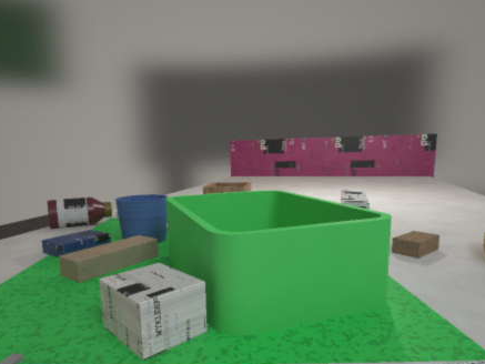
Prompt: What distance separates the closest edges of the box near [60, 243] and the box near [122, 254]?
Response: About 6.1 centimeters

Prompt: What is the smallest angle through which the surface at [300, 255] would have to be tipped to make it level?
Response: About 90°

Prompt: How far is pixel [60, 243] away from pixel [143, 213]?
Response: About 11.7 centimeters

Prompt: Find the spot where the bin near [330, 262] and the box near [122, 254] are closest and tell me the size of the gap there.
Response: About 1.5 centimeters

